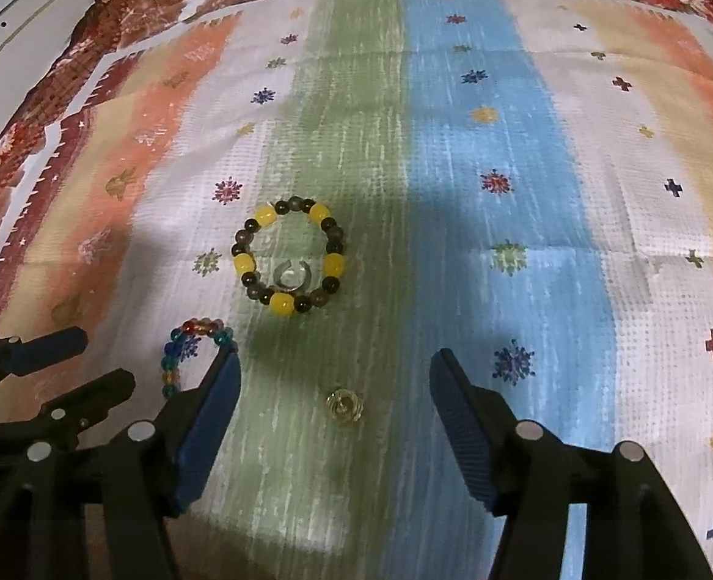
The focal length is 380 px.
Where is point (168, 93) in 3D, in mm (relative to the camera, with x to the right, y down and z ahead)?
(-214, -222, 347)

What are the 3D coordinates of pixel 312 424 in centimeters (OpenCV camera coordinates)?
(-2.2, 7.0, 18.5)

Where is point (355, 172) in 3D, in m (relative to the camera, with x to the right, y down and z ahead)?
(0.000, -0.081, 0.249)

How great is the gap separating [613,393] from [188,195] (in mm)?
318

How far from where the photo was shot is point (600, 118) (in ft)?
0.749

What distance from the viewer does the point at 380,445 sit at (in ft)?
0.576

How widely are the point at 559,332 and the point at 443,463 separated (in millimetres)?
91

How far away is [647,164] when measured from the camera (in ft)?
0.672

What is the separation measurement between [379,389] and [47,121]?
659 mm

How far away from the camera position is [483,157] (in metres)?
0.234

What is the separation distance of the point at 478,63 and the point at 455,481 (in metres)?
0.320

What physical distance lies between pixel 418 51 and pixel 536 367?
11.51 inches

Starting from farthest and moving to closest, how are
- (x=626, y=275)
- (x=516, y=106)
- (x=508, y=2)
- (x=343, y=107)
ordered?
(x=508, y=2) → (x=343, y=107) → (x=516, y=106) → (x=626, y=275)

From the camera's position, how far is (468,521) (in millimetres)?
151

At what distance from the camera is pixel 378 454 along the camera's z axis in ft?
0.570

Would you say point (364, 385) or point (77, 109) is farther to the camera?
point (77, 109)

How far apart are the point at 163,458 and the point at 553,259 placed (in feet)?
0.684

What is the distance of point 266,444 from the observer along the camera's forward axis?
18.4 centimetres

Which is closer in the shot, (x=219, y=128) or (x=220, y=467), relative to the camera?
(x=220, y=467)

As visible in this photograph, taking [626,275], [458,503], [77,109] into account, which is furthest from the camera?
[77,109]

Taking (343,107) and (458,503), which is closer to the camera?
(458,503)

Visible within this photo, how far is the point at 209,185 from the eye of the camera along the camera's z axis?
0.269m

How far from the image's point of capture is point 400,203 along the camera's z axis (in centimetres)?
23.2
